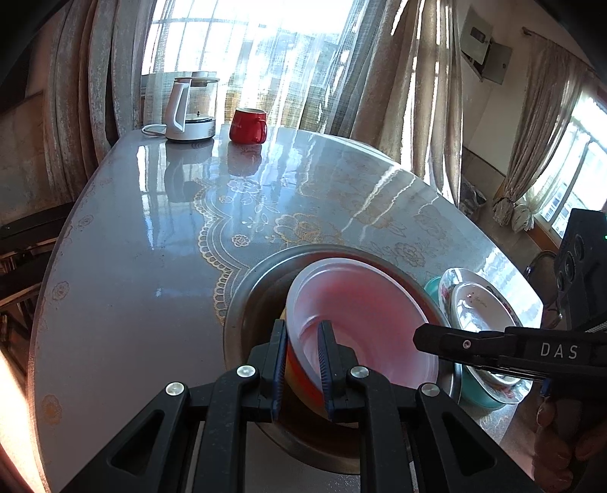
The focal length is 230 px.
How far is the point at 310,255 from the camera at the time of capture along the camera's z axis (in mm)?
180

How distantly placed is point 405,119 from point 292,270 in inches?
43.81

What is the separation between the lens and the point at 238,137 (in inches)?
19.14

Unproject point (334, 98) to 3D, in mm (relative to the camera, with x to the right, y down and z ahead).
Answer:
(163, -825, 934)

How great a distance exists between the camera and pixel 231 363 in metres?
0.109

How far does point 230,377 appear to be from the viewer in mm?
71

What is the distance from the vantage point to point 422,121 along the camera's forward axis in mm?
888

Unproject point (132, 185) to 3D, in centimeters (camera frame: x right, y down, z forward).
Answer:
(-27.1, -12.7, 28.6)

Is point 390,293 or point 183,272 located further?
point 183,272

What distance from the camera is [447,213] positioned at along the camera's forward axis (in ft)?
1.805

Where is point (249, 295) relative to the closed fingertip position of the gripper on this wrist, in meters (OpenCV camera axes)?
(-0.032, -0.015, 0.011)

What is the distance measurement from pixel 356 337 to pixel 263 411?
0.409ft

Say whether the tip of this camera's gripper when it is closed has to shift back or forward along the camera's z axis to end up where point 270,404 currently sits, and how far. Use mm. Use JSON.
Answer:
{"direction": "back", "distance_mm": 65}

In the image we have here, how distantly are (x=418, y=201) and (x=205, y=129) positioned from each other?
55.7cm

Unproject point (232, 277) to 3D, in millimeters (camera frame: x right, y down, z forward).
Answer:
(-66, 12, 216)

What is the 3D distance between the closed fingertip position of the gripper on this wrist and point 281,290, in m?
0.035

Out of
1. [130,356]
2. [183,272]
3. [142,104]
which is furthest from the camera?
[142,104]

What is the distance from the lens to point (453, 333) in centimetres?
11.0

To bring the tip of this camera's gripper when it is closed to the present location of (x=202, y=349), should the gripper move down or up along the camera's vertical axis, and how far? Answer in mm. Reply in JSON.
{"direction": "down", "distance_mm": 30}

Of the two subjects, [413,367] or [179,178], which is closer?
[413,367]

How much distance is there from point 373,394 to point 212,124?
60.2cm

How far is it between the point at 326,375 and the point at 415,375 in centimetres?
9.2

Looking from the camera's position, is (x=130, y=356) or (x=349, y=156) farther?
(x=349, y=156)

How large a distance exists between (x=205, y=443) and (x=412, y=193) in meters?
0.667

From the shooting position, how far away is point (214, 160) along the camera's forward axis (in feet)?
1.327

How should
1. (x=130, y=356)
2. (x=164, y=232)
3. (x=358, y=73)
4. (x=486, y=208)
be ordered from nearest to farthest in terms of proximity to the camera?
(x=130, y=356) < (x=164, y=232) < (x=358, y=73) < (x=486, y=208)

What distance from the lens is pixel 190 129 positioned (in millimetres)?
426
